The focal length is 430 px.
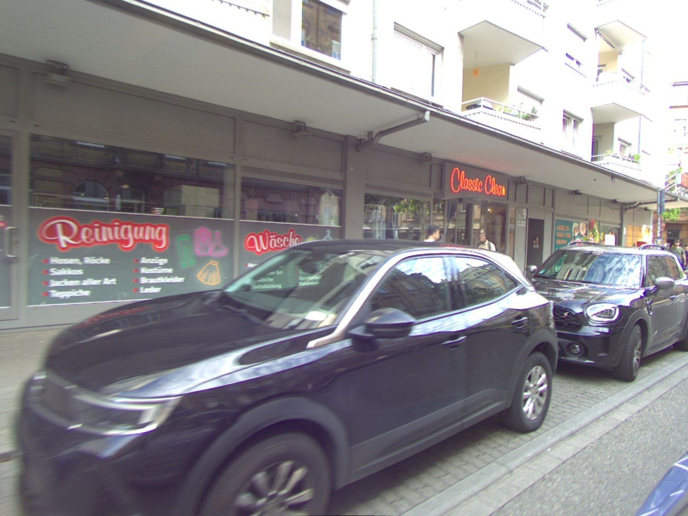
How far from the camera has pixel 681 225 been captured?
42.9m

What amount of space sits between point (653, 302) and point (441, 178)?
20.2 ft

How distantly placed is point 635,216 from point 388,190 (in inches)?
637

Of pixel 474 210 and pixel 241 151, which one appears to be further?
pixel 474 210

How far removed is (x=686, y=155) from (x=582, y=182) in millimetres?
37812

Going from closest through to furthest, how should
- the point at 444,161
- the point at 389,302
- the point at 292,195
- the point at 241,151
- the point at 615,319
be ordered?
the point at 389,302 → the point at 615,319 → the point at 241,151 → the point at 292,195 → the point at 444,161

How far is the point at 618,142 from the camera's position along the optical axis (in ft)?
55.7

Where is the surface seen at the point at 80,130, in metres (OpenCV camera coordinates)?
(-3.61, -1.69, 5.83)

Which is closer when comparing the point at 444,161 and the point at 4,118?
the point at 4,118

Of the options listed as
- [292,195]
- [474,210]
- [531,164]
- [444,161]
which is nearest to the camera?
[292,195]

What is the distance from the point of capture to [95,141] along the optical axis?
590 cm

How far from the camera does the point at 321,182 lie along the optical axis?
8.38m

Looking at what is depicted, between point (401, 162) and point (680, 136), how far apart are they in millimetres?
45836

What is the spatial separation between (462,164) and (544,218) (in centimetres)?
513

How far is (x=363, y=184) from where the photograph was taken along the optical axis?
8.99m

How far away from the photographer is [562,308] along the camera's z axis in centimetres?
508

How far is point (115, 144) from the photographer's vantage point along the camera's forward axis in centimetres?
608

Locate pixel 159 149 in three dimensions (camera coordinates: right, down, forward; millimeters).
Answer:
(-2807, -1586, 6472)

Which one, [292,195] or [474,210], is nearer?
[292,195]

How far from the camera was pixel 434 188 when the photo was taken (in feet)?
34.8

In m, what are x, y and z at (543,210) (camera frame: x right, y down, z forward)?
(6.64, -1.54, 14.18)

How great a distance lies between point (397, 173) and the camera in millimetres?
9760

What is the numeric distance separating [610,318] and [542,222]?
34.5 feet
